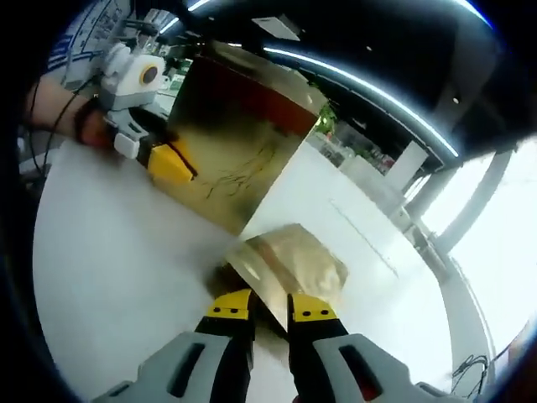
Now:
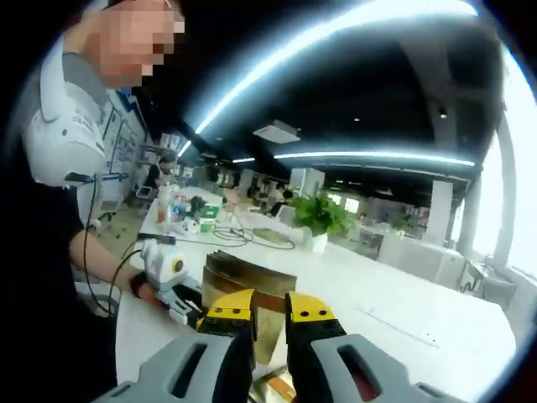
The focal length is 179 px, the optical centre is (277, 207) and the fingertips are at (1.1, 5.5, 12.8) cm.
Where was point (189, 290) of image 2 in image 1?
[151, 116]
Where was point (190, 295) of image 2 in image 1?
[152, 121]
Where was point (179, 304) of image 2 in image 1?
[132, 126]
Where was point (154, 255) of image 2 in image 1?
[122, 61]
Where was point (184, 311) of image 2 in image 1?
[137, 134]
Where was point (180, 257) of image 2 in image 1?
[155, 64]
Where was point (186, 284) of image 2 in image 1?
[149, 109]
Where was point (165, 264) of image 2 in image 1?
[132, 69]
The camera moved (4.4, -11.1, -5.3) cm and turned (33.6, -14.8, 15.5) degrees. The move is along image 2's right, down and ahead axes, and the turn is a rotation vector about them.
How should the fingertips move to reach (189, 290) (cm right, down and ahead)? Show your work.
Same point in image 1: (151, 116)
Lens distortion: too large to triangulate
Depth by eye ≈ 26.7 cm
Right of the camera ≈ -15.8 cm
Down from the camera ≈ 15.0 cm
Offset = (right, down, depth) - fingertips = (-15.8, 15.0, 26.7) - (1.1, 5.5, 12.8) = (-16.9, 9.5, 13.9) cm
Between the fingers? no
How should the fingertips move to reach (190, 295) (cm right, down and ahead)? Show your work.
Same point in image 1: (152, 121)
Lens distortion: too large to triangulate
Depth by eye ≈ 26.1 cm
Right of the camera ≈ -15.2 cm
Down from the camera ≈ 15.5 cm
Offset = (right, down, depth) - fingertips = (-15.2, 15.5, 26.1) - (1.1, 5.5, 12.8) = (-16.3, 10.0, 13.3) cm
Between the fingers? no
